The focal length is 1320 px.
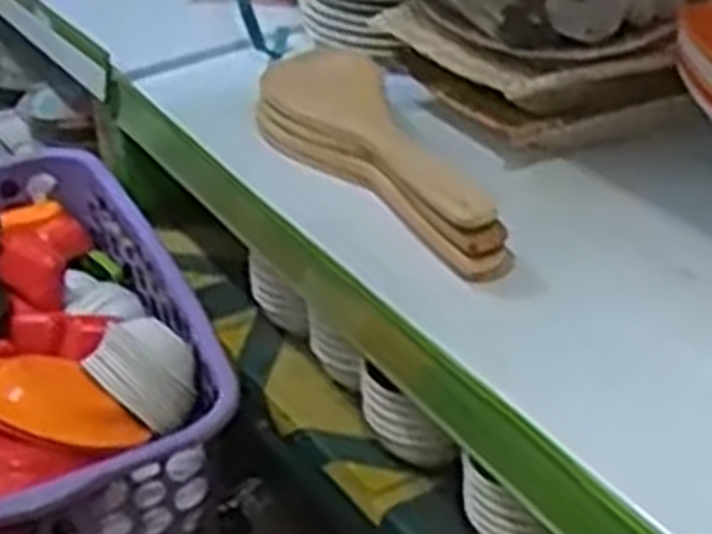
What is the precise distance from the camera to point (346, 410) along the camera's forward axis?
3.055ft

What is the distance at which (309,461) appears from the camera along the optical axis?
0.937 metres

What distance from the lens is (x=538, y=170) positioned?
92.5cm

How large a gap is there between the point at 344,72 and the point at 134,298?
26.0 centimetres

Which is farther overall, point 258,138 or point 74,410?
point 258,138

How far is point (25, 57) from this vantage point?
4.906 ft

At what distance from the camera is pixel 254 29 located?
1.148 m

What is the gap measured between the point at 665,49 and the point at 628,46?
25 millimetres

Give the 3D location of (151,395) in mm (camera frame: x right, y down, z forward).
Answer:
(-158, 99, 1025)

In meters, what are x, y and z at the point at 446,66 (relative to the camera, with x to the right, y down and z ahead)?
(0.066, -0.147, 0.969)

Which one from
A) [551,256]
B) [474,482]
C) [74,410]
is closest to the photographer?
[474,482]

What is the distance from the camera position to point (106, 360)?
101.6 cm

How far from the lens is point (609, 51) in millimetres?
896

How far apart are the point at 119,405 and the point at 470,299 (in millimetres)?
293

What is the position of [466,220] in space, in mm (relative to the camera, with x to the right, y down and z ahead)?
(67, -28, 797)

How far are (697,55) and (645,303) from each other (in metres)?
0.164

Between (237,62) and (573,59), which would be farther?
(237,62)

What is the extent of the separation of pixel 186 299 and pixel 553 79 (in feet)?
1.093

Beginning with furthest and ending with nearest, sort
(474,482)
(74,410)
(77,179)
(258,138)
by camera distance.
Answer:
1. (77,179)
2. (258,138)
3. (74,410)
4. (474,482)

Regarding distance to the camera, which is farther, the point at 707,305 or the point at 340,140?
the point at 340,140

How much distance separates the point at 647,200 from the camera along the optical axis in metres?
0.886

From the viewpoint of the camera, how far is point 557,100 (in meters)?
0.905

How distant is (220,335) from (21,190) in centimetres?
29.9
